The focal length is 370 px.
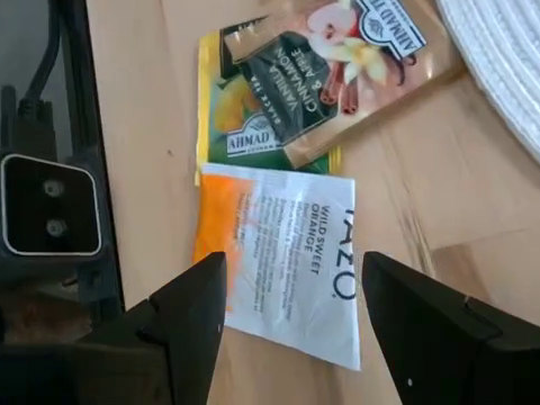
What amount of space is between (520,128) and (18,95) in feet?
0.718

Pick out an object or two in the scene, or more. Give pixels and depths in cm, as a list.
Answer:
- green packet (260, 118): 15.2 cm
- orange-and-white packet (282, 268): 14.4 cm

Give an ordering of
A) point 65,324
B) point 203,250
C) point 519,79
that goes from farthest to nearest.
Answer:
point 65,324
point 203,250
point 519,79

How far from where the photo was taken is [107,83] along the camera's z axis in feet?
0.646

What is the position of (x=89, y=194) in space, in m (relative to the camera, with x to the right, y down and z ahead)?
(-0.088, -0.004, 0.175)

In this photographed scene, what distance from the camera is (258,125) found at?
15.2 centimetres

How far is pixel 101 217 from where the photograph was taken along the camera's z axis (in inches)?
6.94

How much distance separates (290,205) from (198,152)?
52mm

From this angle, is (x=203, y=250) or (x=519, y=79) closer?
(x=519, y=79)

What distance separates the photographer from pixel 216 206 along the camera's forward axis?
0.520 feet

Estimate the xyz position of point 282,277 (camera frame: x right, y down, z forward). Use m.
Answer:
(0.005, 0.030, 0.144)

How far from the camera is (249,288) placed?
0.149m

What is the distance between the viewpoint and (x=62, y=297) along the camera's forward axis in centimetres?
17.9

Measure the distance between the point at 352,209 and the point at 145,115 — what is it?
115 mm

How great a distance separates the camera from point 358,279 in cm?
13.4

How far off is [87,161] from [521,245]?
19.5 centimetres

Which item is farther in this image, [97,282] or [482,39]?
[97,282]

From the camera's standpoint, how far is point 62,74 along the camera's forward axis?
0.205 m
